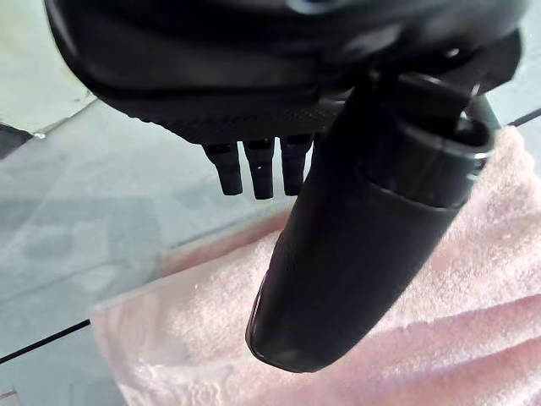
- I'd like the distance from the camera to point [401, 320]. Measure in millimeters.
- Roughly 161 mm from the viewpoint.
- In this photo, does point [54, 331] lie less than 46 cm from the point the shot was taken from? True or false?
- true
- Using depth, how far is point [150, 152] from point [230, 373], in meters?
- Roughly 0.213 m.
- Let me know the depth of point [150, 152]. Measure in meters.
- The camera is 0.257 m from point [150, 152].
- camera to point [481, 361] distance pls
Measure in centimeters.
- Around 15.9 cm.
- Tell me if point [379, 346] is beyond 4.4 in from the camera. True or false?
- true
